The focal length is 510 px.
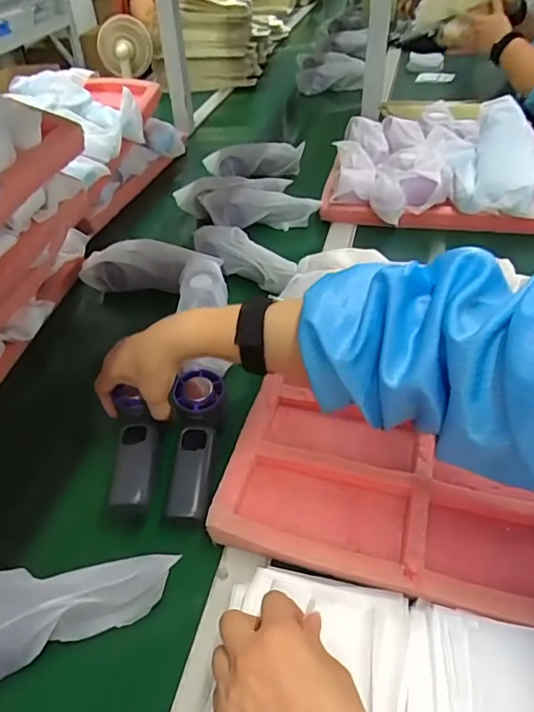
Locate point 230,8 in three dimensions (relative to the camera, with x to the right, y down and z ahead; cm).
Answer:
(-11.0, -101.3, 151.5)

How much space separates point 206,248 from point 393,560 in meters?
0.501

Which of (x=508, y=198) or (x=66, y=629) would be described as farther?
(x=508, y=198)

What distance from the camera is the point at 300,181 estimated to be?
1.584 meters

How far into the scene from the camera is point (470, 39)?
1.321 meters

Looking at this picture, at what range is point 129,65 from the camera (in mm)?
1428

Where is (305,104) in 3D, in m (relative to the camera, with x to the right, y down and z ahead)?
(0.104, -0.709, 1.475)

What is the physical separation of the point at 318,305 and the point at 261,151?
713 millimetres

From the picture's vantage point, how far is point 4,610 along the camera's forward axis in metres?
0.349

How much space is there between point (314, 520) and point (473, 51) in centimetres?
138.7

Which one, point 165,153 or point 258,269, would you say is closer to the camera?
point 258,269

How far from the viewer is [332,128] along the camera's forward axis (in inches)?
60.11

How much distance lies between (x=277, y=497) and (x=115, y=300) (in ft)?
1.468

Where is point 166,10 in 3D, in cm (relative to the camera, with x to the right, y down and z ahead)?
(-19.8, -67.2, 100.1)

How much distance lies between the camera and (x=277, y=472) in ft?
1.551

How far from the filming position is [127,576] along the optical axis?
0.373m

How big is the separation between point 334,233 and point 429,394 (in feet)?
1.892

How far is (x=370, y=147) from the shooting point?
93.7cm

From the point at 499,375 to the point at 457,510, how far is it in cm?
16.7

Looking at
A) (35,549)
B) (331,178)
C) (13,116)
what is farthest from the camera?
(331,178)

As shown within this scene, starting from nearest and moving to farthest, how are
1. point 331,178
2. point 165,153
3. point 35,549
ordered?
point 35,549
point 331,178
point 165,153

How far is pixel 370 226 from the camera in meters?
0.861

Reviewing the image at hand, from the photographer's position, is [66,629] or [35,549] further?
[35,549]
